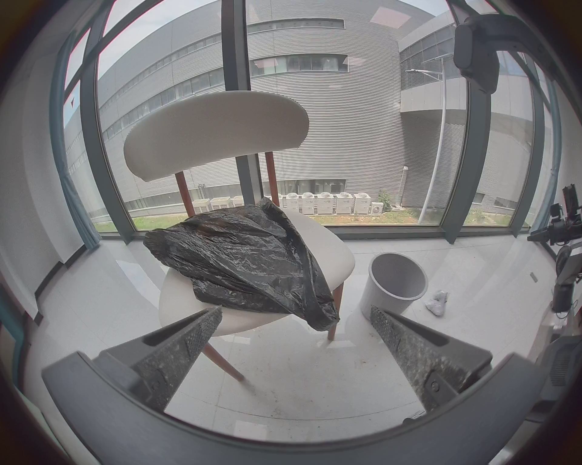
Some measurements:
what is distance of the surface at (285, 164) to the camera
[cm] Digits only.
84.3

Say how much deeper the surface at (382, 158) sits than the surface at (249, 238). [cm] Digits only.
48.6

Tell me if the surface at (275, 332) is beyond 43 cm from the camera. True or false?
true

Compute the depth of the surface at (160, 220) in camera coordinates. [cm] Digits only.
112.3

